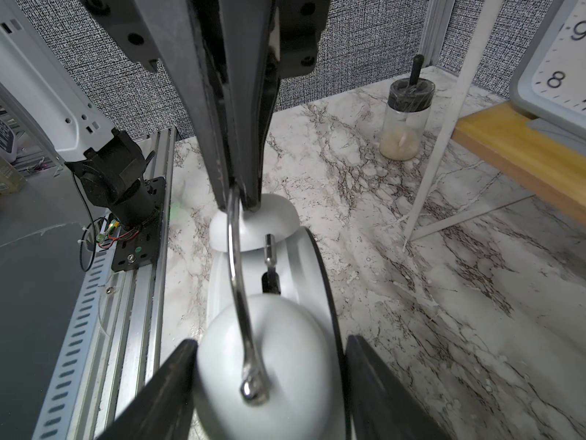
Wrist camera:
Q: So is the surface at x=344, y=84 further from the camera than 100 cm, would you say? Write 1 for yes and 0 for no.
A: 0
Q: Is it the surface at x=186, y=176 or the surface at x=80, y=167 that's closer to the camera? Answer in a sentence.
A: Looking at the surface at x=186, y=176 and the surface at x=80, y=167, the camera sits closer to the surface at x=80, y=167.
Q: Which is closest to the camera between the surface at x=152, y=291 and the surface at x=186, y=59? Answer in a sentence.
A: For the surface at x=152, y=291 versus the surface at x=186, y=59, closer to the camera is the surface at x=186, y=59.
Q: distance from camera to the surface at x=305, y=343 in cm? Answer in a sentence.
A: From the viewpoint of this photo, the surface at x=305, y=343 is 8.0 cm away.
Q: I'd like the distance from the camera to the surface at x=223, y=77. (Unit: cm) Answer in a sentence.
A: From the lens, the surface at x=223, y=77 is about 8.6 cm away.
